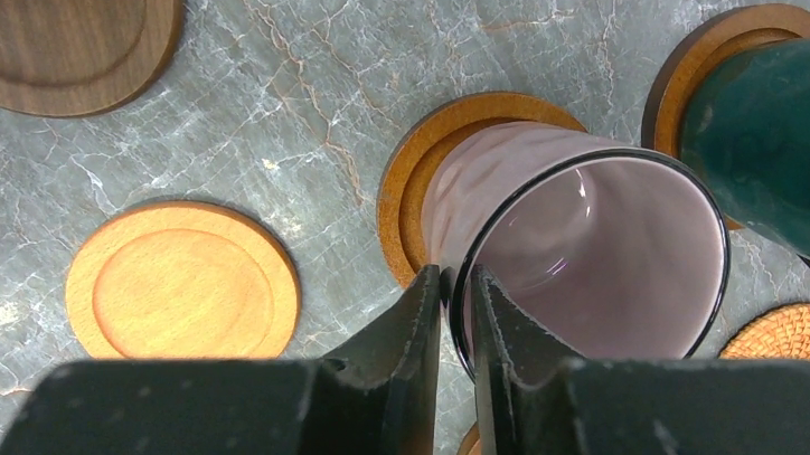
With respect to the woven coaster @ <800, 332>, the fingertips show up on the left side of the frame.
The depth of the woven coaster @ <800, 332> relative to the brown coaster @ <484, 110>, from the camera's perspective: farther.
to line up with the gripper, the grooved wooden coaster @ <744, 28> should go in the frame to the left.
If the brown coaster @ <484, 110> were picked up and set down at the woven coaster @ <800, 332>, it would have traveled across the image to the right.
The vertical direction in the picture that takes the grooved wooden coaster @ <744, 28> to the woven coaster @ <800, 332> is down.
